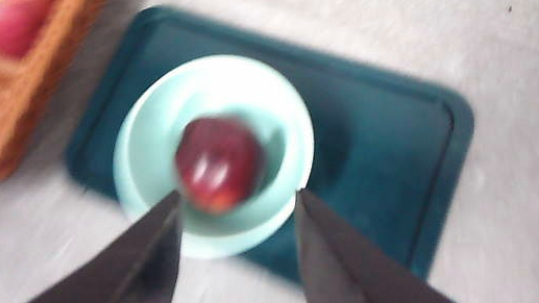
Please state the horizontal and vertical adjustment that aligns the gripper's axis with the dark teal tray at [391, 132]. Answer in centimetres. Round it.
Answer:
10 centimetres to the right, then 7 centimetres down
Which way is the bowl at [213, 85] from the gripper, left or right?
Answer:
left
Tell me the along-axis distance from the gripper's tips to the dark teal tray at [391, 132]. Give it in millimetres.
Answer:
184 millimetres
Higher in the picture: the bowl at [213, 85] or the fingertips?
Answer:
the bowl at [213, 85]
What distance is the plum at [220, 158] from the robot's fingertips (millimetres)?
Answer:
158 millimetres
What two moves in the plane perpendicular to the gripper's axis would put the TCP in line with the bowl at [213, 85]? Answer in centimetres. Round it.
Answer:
2 centimetres to the left, then 4 centimetres down
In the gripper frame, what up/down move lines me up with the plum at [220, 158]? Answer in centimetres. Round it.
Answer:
7 centimetres down
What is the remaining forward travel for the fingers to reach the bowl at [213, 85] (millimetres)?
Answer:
198 millimetres
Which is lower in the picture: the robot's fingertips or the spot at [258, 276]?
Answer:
the spot at [258, 276]
